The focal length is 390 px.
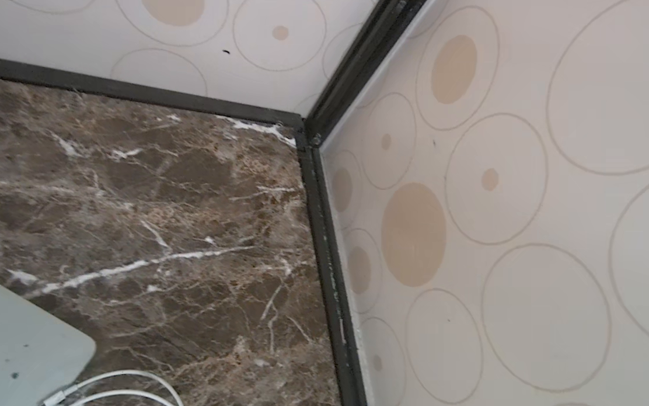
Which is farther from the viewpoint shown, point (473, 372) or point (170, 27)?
point (170, 27)

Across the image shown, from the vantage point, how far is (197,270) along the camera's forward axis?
396 millimetres

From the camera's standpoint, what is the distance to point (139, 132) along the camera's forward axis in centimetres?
43.6

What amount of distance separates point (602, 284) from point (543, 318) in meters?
0.05

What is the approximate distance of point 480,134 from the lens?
1.144ft

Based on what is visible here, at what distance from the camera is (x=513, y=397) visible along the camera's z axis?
30.1cm

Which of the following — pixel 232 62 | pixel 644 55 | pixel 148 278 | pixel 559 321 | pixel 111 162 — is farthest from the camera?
pixel 232 62

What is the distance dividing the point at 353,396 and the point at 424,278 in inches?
6.42

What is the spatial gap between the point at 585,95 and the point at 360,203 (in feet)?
0.92

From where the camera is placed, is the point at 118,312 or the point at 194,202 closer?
the point at 118,312

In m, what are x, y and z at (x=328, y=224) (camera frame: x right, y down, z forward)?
(0.007, 0.030, 0.548)

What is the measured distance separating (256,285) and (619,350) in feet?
1.04

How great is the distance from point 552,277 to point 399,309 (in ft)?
0.60

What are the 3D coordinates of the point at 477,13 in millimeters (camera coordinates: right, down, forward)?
(138, -156, 361)

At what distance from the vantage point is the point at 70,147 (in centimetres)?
39.7

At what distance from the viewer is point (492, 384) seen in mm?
320

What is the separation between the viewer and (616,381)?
0.782 feet

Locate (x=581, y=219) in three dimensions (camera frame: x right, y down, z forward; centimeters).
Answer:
(18.1, 1.1, 26.7)

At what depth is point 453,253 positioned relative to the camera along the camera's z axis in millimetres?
367

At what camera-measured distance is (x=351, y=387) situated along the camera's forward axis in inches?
17.78

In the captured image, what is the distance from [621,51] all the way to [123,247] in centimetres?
42.0

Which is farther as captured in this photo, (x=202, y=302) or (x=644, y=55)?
(x=202, y=302)

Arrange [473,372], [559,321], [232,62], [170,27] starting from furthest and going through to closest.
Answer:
[232,62] → [170,27] → [473,372] → [559,321]
